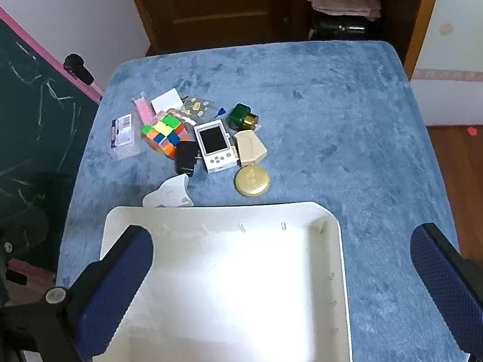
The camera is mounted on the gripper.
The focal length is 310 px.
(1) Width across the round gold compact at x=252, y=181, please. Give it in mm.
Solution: 54 mm.
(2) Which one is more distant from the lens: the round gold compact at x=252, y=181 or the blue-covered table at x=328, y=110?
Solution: The blue-covered table.
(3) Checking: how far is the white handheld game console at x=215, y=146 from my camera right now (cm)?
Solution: 49.5 cm.
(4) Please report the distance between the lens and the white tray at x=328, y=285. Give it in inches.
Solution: 14.9 in.
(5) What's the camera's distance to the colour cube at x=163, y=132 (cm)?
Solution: 48.0 cm.
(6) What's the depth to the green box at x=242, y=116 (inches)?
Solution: 20.2 in.
